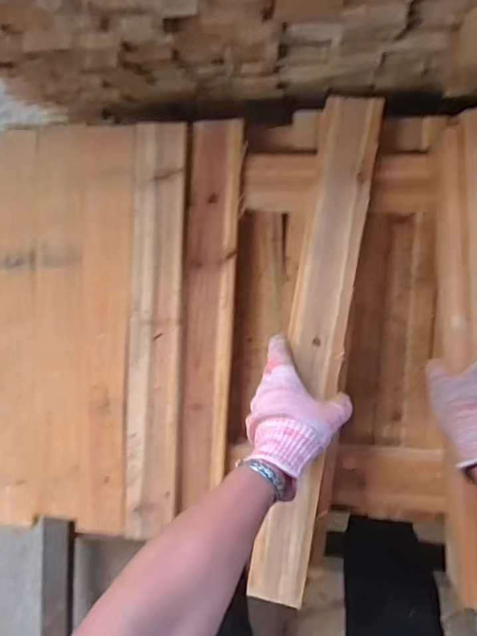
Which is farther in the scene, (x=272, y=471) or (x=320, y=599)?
(x=320, y=599)

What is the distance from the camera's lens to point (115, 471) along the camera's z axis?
613 millimetres

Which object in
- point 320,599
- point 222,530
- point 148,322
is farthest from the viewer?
point 320,599

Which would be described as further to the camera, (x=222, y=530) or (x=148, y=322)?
(x=148, y=322)

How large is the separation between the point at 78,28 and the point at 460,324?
62.4 centimetres

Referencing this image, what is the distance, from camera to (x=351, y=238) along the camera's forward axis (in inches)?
21.07

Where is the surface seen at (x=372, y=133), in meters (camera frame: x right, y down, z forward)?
(0.149, -0.205, 0.534)

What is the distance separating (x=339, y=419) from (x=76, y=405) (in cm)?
33.4

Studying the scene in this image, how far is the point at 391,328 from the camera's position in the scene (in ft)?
2.008

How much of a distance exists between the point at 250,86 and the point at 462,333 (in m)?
0.522

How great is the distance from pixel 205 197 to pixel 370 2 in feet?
0.904

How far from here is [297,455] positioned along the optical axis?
18.25 inches

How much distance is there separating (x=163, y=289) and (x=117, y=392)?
0.468ft

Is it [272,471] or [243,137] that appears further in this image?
[243,137]

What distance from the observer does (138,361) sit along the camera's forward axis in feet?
1.960

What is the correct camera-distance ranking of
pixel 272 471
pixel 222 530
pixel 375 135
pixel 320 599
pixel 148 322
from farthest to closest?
pixel 320 599 > pixel 148 322 > pixel 375 135 > pixel 272 471 > pixel 222 530

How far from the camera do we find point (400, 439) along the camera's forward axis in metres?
0.615

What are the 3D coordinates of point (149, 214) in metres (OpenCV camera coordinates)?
(-0.109, -0.127, 0.586)

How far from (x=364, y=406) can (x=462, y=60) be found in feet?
1.494

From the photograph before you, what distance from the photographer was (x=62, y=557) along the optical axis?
3.722 feet

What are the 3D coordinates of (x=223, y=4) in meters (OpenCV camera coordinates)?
(-0.017, -0.355, 0.544)

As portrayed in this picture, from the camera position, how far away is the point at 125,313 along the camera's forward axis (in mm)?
597

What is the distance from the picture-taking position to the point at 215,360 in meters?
0.599
